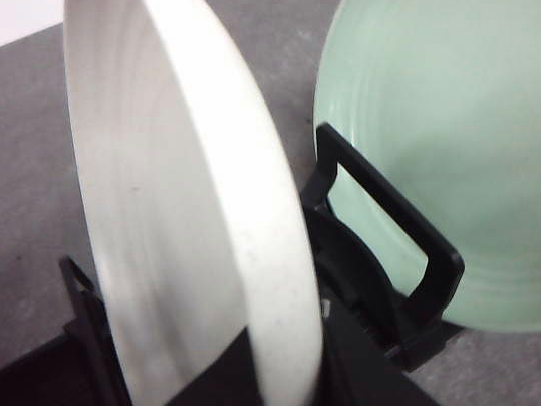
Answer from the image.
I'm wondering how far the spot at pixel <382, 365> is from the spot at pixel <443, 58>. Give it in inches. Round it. 8 inches
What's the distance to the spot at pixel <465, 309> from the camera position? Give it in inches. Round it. 8 inches
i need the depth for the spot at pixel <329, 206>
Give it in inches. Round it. 11 inches
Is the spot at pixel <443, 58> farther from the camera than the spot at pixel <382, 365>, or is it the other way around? the spot at pixel <443, 58>
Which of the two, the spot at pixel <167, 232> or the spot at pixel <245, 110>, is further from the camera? the spot at pixel <167, 232>
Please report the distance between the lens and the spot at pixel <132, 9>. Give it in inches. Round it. 6 inches
